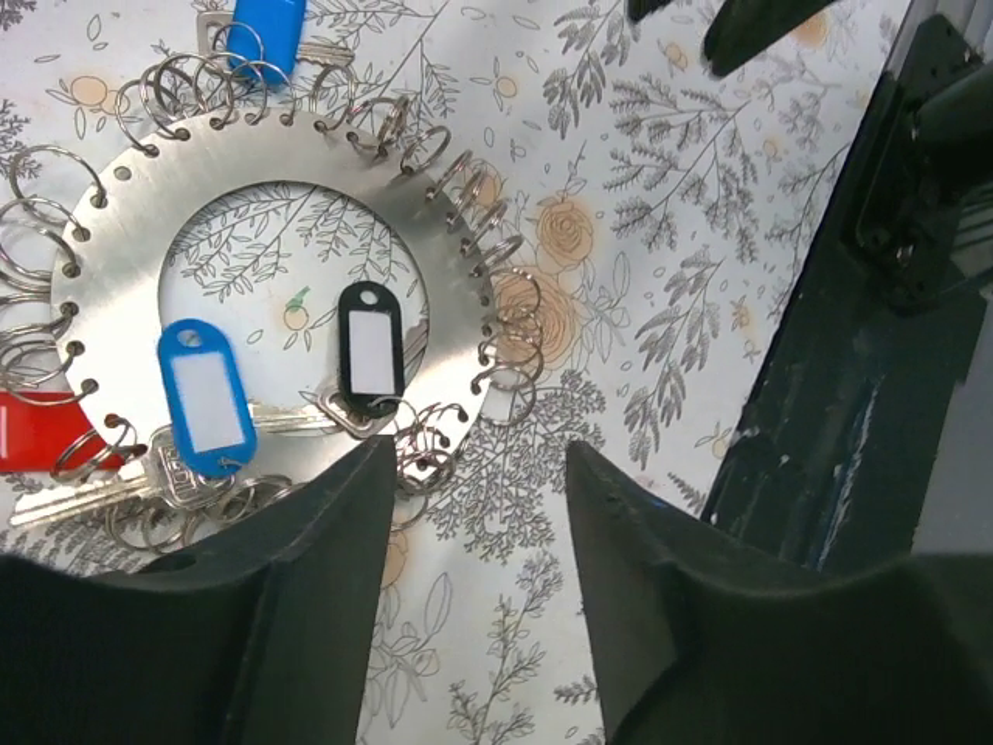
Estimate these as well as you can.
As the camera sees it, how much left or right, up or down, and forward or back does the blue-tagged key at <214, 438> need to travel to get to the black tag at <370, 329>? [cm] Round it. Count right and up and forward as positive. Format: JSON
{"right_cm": 4, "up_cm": 3, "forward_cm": 3}
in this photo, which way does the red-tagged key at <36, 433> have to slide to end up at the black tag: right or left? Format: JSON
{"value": "right"}
